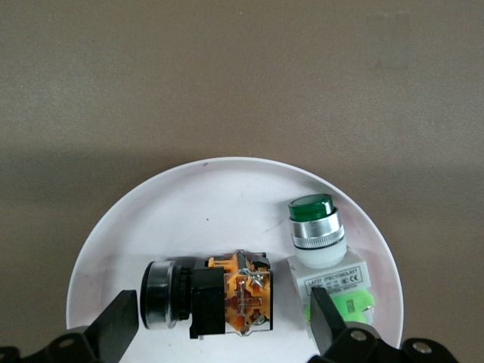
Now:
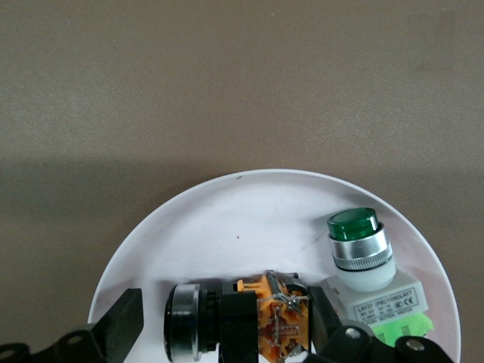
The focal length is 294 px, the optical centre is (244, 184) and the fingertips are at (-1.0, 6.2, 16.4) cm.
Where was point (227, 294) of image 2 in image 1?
[198, 269]
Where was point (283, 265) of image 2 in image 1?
[251, 245]
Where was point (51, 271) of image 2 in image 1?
[35, 248]
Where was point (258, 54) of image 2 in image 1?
[227, 50]
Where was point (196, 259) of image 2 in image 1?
[170, 239]
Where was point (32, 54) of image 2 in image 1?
[16, 46]
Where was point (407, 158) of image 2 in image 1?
[364, 149]
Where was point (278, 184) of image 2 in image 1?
[244, 171]
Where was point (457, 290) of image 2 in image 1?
[402, 271]
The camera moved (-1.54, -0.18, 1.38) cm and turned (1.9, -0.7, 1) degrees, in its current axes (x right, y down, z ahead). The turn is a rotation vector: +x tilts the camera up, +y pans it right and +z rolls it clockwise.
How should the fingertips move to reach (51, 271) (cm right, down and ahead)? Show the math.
Same point in image 1: (35, 248)
Lens distortion: small, but the point shifts too little to triangulate reliably
Depth by eye ≈ 15.7 cm
Right of the camera = (x - centre x) × depth / focal length = (51 - 244) × 15.7 / 294 = -10.3 cm
Down from the camera = (y - centre y) × depth / focal length = (271 - 184) × 15.7 / 294 = 4.6 cm
From the fingertips = (right, down, depth) - fingertips = (-10.3, 4.6, 15.7) - (-1.0, 6.2, 16.4) = (-9.3, -1.6, -0.7) cm
Between the fingers? no
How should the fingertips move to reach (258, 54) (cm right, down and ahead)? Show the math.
Same point in image 1: (227, 50)
Lens distortion: small
Corrected for the turn = (227, 50) rotated by (-1.9, 0.7, -1) degrees = (229, 62)
Shift in x = 229 - 258 = -29 px
Pixels from centre = 229 - 244 = -15 px
Depth = (focal length × move right - pixels from centre × move ahead) / shift = (294 × (-1.54) - (-15) × 1.38) / (-29) = (-452.76 - (-20.7)) / (-29) = -432.06 / (-29) = 14.9 cm
Right of the camera = (x - centre x) × depth / focal length = (258 - 244) × 14.9 / 294 = 0.7 cm
Down from the camera = (y - centre y) × depth / focal length = (54 - 184) × 14.9 / 294 = -6.6 cm
From the fingertips = (right, down, depth) - fingertips = (0.7, -6.6, 14.9) - (-1.0, 6.2, 16.4) = (1.7, -12.8, -1.5) cm
Between the fingers? no
